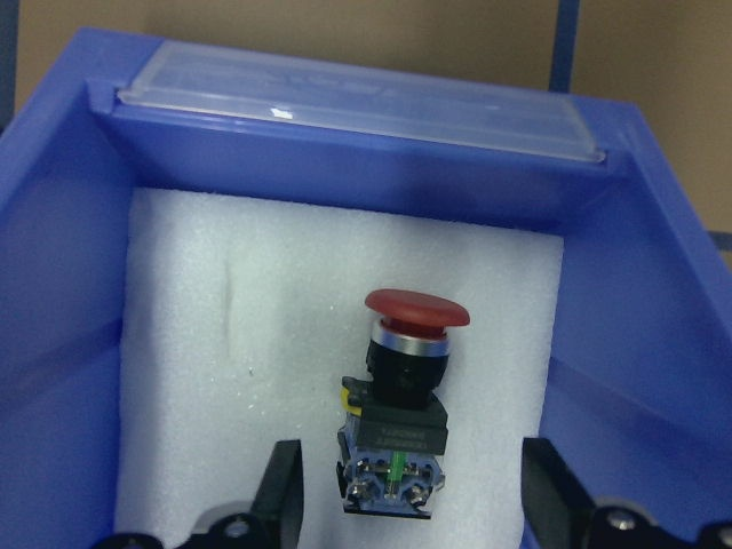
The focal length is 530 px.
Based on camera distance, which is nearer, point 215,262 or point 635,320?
point 635,320

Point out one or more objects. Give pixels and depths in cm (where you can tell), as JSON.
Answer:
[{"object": "clear label strip", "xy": [367, 97]}, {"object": "red button", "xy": [400, 389], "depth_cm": 19.2}]

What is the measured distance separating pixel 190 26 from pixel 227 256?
0.101m

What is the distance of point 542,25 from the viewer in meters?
0.240

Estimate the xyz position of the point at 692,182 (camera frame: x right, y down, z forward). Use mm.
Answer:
(156, -46, 256)

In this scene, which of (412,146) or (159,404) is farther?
(159,404)

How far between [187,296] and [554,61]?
191 millimetres

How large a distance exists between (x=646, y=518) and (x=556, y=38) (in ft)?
0.682

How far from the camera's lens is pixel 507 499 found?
228 millimetres

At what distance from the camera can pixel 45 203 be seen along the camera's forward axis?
0.142 meters

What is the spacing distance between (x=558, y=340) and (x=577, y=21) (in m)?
0.146

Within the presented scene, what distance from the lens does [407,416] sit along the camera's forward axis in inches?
7.51

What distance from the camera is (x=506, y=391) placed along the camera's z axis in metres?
0.223

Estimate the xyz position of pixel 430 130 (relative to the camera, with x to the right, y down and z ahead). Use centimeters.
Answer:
(2.0, -4.8, 17.6)

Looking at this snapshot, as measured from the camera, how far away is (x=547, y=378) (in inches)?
8.81

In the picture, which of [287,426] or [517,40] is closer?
[287,426]

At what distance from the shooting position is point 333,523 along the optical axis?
220mm

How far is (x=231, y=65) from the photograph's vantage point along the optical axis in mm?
178
